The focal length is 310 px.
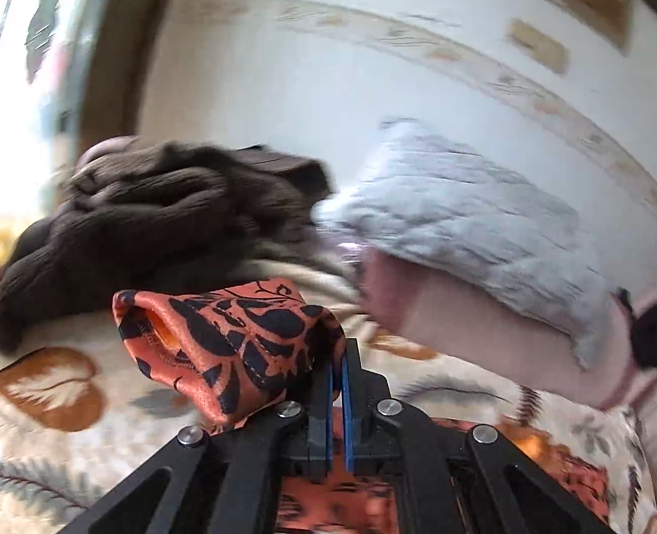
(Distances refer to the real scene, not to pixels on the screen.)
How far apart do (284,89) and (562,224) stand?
2.510 ft

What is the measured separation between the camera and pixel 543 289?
42.8cm

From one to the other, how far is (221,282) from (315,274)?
0.162 meters

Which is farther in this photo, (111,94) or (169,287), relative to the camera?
(111,94)

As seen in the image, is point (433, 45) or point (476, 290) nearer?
point (476, 290)

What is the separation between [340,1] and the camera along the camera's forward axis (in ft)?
1.958

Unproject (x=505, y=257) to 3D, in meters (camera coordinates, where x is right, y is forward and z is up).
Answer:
(0.281, 0.434, 0.016)

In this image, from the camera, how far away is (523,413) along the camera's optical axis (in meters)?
0.437

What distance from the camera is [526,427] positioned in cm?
40.4

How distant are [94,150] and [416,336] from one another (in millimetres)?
702

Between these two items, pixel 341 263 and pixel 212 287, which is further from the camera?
pixel 341 263

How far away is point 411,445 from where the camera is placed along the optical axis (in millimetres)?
63

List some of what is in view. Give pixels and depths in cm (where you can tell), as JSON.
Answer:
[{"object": "floral bedspread", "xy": [55, 425]}, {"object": "brown knitted garment", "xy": [156, 222], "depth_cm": 33.7}]

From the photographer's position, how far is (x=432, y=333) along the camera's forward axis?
0.553m

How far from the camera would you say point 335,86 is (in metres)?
0.700

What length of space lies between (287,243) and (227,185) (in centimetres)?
15.1

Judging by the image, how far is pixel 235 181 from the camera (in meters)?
0.478

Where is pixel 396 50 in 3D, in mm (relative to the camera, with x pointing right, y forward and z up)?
(168, 622, 540)
